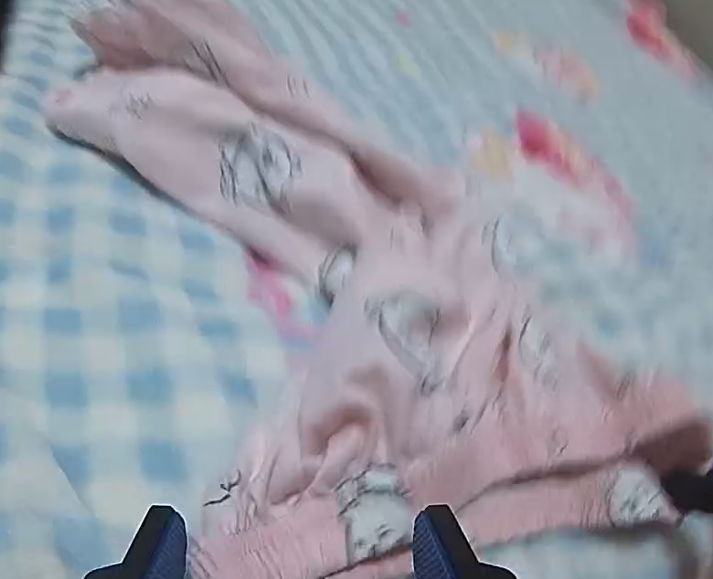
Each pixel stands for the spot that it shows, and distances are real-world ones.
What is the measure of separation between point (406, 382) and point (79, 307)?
0.385ft

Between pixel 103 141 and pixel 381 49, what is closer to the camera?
pixel 103 141

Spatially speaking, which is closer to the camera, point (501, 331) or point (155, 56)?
point (501, 331)

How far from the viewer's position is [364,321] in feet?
0.671

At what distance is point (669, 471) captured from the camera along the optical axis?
20.9 centimetres

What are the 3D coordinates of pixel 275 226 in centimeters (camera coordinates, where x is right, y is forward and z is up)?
(-3.4, 23.7, 2.7)

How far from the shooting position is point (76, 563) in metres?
0.126

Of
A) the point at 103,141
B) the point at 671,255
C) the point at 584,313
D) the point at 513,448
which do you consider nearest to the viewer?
the point at 513,448

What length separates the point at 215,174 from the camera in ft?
0.786

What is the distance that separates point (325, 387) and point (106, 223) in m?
0.113

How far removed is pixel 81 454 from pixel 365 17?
0.498m

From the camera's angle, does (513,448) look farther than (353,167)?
No

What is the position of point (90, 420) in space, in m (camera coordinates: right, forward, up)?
(-0.081, 0.155, -0.039)

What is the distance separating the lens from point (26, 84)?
0.256 m

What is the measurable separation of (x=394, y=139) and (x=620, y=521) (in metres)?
0.247

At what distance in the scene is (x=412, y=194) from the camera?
25.5cm

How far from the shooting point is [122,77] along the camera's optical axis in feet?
0.830

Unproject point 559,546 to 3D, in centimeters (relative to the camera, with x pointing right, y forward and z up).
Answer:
(8.3, 19.5, -9.7)

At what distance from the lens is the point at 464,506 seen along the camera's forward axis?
0.599 feet

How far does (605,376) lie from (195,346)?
0.162 metres

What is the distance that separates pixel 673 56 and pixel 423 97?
2.084ft

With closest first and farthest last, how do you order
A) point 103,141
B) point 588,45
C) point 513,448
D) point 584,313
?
point 513,448, point 103,141, point 584,313, point 588,45

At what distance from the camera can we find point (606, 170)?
486 mm
